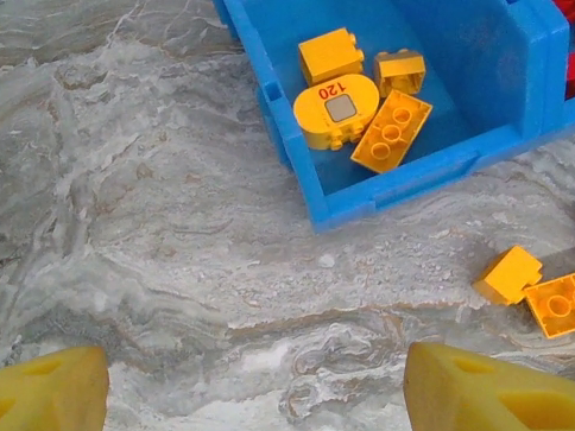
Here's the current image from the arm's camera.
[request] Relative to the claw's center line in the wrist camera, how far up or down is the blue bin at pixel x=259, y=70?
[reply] Up: 2.0 cm.
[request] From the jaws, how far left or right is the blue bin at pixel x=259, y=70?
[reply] Right: 0.4 cm.
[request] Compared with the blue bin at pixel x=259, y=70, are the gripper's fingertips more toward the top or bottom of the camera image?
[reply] Bottom.
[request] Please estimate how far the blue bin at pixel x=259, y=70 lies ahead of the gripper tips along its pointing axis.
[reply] 20.6 cm.
